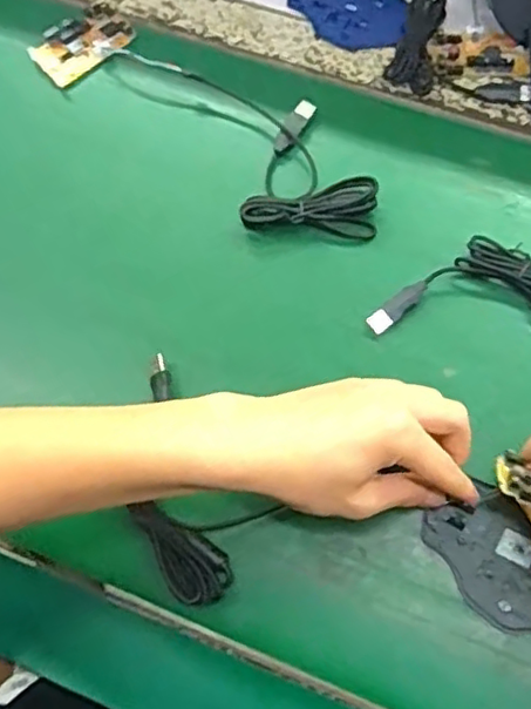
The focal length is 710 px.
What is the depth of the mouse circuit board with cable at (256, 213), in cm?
54.1
